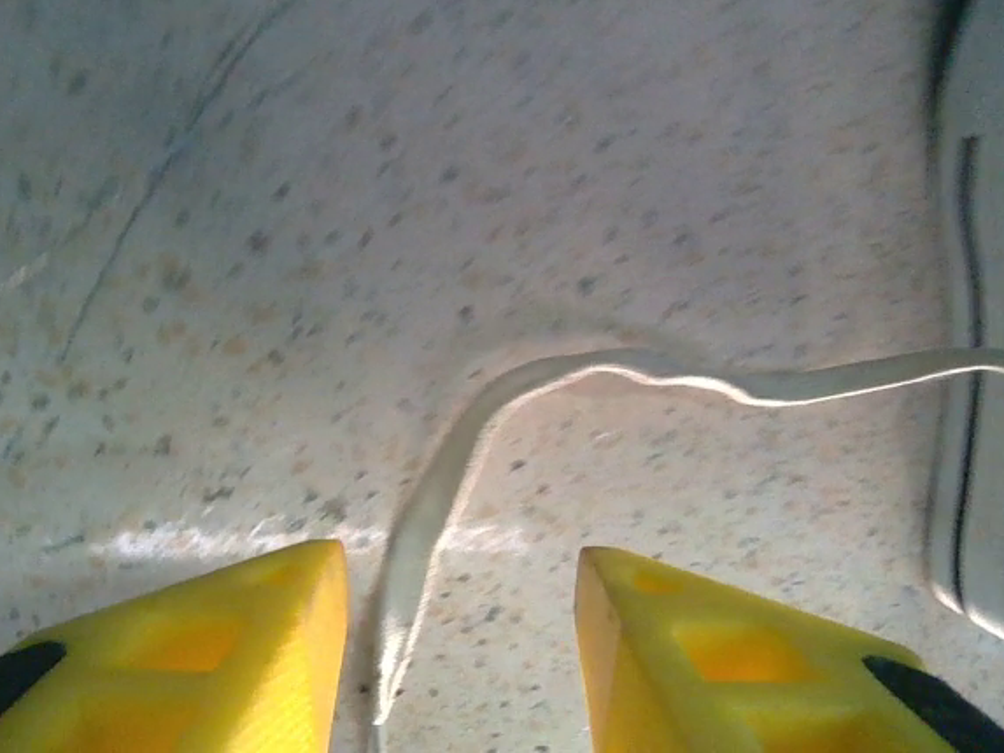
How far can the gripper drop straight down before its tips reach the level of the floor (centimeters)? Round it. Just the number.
4

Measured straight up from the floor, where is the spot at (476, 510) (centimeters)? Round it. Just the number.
0

